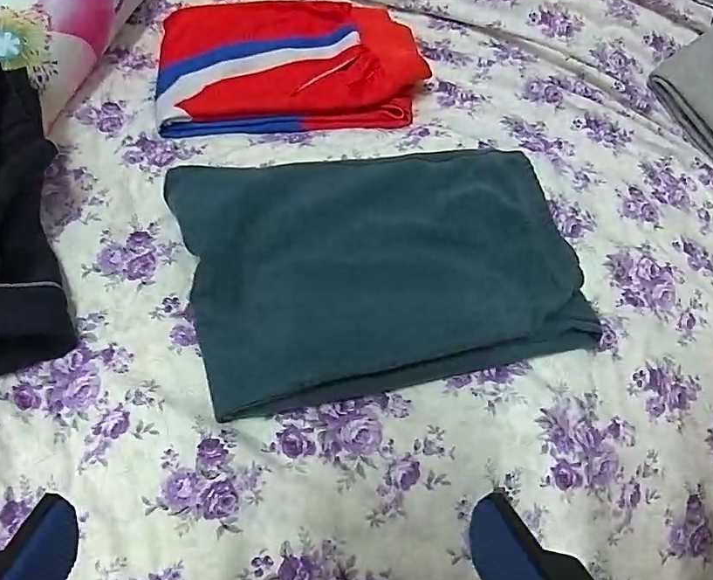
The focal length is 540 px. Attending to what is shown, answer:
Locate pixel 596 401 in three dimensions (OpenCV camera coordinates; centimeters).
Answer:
(15.9, 6.7, 32.2)

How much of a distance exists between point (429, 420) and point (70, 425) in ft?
0.657

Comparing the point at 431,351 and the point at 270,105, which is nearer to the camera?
the point at 431,351

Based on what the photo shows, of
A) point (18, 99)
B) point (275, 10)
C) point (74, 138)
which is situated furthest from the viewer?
point (275, 10)

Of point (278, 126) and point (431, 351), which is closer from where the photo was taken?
point (431, 351)

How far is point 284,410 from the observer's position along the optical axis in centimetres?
28.4

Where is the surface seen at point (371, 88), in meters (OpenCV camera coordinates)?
(0.017, -0.171, 0.436)

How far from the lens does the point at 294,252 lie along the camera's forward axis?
12.92 inches

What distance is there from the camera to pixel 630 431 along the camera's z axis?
31.4 centimetres

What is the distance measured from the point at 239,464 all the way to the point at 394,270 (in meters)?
0.148

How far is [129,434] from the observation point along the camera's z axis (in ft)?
0.854

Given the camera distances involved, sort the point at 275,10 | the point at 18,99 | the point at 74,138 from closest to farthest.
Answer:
the point at 18,99, the point at 74,138, the point at 275,10

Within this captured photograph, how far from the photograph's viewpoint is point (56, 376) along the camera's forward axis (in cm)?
27.0

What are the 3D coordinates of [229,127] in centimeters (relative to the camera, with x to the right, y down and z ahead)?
(-9.7, -13.0, 40.5)

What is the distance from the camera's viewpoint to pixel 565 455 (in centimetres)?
29.5

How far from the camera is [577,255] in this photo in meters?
0.371

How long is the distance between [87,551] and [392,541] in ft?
0.513

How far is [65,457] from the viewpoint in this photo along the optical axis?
0.245m

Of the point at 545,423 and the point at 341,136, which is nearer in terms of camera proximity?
the point at 545,423

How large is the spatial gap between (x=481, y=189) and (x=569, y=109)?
22.3 cm

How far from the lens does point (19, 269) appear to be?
267mm

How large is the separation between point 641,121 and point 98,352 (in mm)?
572

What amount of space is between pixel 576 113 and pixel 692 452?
13.28 inches
